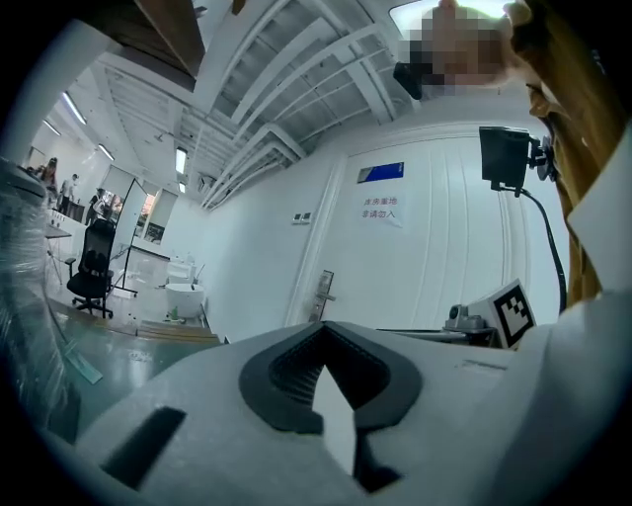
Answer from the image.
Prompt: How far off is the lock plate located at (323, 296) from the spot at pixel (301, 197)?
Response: It's about 83.8 centimeters.

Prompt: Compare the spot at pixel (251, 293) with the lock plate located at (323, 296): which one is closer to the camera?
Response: The lock plate located at (323, 296), I think.

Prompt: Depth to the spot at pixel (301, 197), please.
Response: That's 120.5 centimeters.

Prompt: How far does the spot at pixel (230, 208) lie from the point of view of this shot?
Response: Depth: 265.8 centimeters.

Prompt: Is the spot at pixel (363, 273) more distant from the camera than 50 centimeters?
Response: yes

